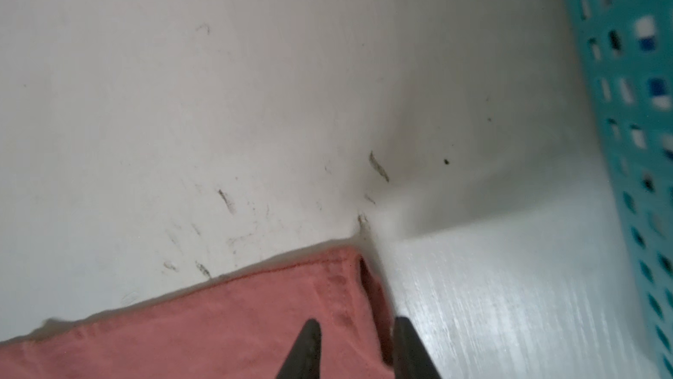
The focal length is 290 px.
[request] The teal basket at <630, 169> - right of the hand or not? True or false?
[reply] true
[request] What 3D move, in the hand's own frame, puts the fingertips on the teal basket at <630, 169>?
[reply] 8.2 cm to the right / 5.0 cm up / 1.3 cm forward
